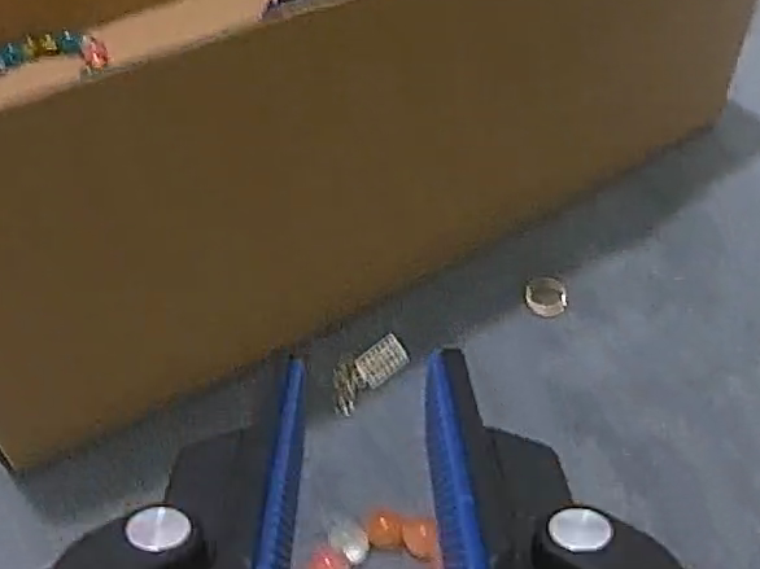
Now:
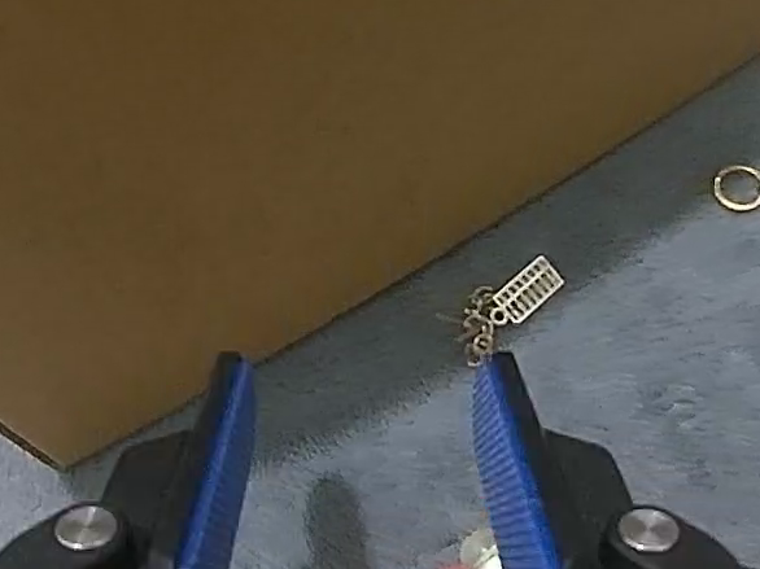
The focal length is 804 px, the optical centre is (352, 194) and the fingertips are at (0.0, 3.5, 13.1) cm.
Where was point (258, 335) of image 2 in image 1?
[184, 380]
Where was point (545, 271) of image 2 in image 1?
[396, 348]
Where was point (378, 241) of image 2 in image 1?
[276, 315]
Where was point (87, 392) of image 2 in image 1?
[54, 411]
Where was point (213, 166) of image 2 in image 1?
[180, 248]
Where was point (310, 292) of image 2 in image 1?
[225, 349]
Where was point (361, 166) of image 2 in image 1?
[272, 258]
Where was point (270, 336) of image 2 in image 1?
[191, 382]
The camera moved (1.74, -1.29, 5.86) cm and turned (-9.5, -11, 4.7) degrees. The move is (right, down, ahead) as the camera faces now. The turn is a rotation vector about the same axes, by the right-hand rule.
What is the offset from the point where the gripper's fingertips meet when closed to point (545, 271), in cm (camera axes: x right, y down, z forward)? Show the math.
Same point in image 1: (396, 348)
Lens distortion: small
Corrected for the turn = (396, 348) rotated by (9.5, 11, -4.7) degrees = (560, 205)
Parallax in y = 205 - 271 = -66 px
Pixels from centre = 205 - 194 = 11 px
Depth = (focal length · move down - pixels from centre · move ahead) / parallax = (804 · (-1.29) - 11 · 5.86) / (-66) = (-1037.16 - 64.46) / (-66) = -1101.62 / (-66) = 16.7 cm
Right of the camera = (x - centre x) · depth / focal length = (545 - 352) · 16.7 / 804 = 4.0 cm
Down from the camera = (y - centre y) · depth / focal length = (271 - 194) · 16.7 / 804 = 1.6 cm
From the fingertips = (right, down, depth) - fingertips = (4.0, 1.6, 16.7) - (0.0, 3.5, 13.1) = (4.0, -1.9, 3.6) cm
Between the fingers? no
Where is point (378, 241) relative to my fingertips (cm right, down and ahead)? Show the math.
Same point in image 1: (276, 315)
Lens distortion: small
Corrected for the turn = (276, 315) rotated by (9.5, 11, -4.7) degrees = (436, 180)
Parallax in y = 180 - 241 = -61 px
Pixels from centre = 180 - 194 = -14 px
Depth = (focal length · move down - pixels from centre · move ahead) / parallax = (804 · (-1.29) - (-14) · 5.86) / (-61) = (-1037.16 - (-82.04)) / (-61) = -955.12 / (-61) = 15.7 cm
Right of the camera = (x - centre x) · depth / focal length = (378 - 352) · 15.7 / 804 = 0.5 cm
Down from the camera = (y - centre y) · depth / focal length = (241 - 194) · 15.7 / 804 = 0.9 cm
From the fingertips = (right, down, depth) - fingertips = (0.5, 0.9, 15.7) - (0.0, 3.5, 13.1) = (0.5, -2.6, 2.6) cm
Between the fingers? no
